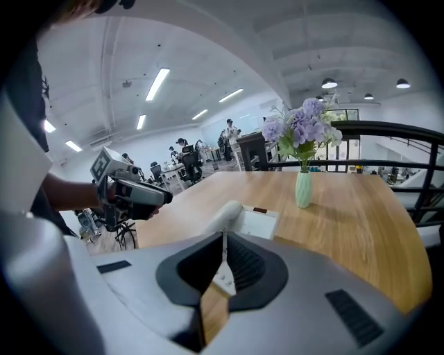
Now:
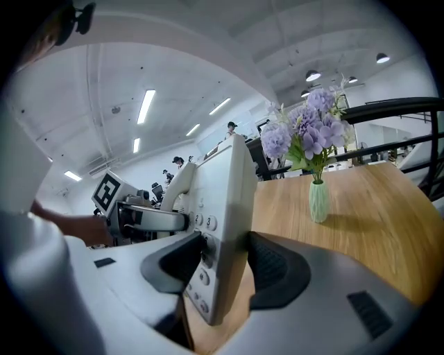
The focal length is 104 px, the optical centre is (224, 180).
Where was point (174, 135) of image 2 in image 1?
[180, 117]
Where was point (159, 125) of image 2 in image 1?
[167, 104]
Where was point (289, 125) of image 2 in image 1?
[285, 121]
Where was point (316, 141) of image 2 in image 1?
[301, 134]
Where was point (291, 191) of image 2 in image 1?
[283, 182]
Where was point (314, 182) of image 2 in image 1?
[301, 171]
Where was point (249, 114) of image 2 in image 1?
[259, 108]
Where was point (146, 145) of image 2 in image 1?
[151, 123]
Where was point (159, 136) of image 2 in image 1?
[164, 116]
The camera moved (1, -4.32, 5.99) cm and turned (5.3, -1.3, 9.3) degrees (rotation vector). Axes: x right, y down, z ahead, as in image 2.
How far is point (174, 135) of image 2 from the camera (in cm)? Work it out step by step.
Match in image 1: (180, 117)
Lens distortion: too large to triangulate
Depth by eye ≈ 539.0 cm
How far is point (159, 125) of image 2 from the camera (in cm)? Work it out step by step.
Match in image 1: (167, 104)
Lens distortion: too large to triangulate
Depth by eye ≈ 400.3 cm
